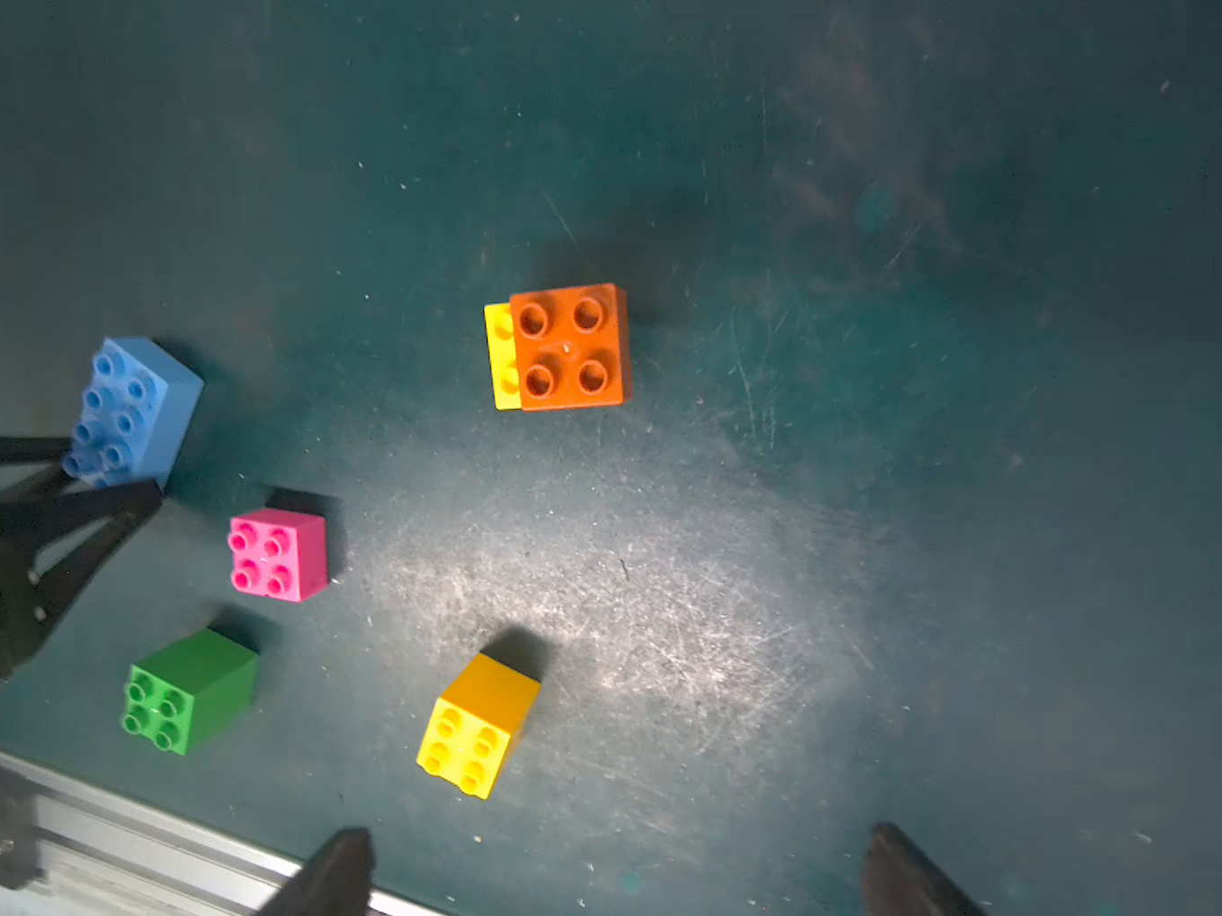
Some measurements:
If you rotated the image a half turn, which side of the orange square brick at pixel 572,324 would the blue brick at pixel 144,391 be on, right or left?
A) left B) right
B) right
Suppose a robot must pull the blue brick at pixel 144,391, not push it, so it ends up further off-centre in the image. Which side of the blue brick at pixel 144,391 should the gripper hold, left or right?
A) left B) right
A) left
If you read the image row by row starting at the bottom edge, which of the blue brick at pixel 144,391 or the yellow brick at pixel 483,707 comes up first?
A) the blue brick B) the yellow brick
B) the yellow brick
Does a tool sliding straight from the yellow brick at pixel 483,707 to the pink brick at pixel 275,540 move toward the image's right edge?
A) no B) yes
A) no
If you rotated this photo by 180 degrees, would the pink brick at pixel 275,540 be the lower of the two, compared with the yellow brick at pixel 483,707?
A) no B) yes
B) yes
